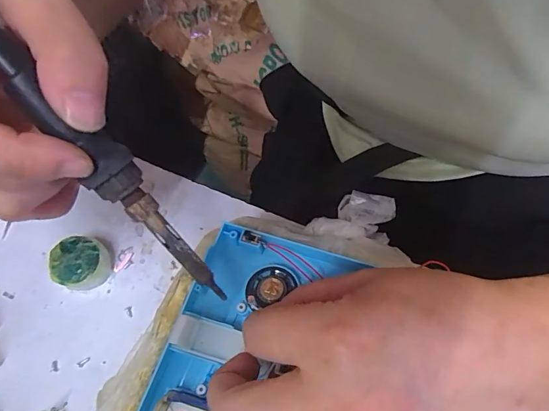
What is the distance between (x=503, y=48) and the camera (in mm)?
172

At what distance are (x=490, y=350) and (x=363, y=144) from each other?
22.8 centimetres

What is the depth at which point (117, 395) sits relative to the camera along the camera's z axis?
192mm

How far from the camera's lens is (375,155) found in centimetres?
32.7

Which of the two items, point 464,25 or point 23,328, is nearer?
point 464,25

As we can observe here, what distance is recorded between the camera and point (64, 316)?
0.257 meters

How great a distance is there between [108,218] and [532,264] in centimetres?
32.2

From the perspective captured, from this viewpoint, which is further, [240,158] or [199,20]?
[240,158]

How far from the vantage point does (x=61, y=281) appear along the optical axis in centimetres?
25.1

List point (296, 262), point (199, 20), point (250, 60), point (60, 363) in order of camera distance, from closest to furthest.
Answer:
1. point (296, 262)
2. point (60, 363)
3. point (199, 20)
4. point (250, 60)

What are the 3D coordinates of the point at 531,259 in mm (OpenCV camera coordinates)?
(207, 44, 292)

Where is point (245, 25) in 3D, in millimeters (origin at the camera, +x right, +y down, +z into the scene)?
(-50, -346, 815)

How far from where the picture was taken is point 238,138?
1.001 metres

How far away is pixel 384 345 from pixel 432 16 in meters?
0.148

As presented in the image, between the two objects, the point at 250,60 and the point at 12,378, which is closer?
the point at 12,378

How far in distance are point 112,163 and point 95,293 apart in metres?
0.130

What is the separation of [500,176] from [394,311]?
8.84 inches

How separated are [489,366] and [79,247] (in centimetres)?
23.9

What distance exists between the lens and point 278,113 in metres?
0.454

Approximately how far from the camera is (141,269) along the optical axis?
26.6 cm

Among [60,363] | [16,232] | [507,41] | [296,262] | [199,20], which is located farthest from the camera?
[199,20]

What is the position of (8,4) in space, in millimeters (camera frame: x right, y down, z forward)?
(-94, -71, 161)

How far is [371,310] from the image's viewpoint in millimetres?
132
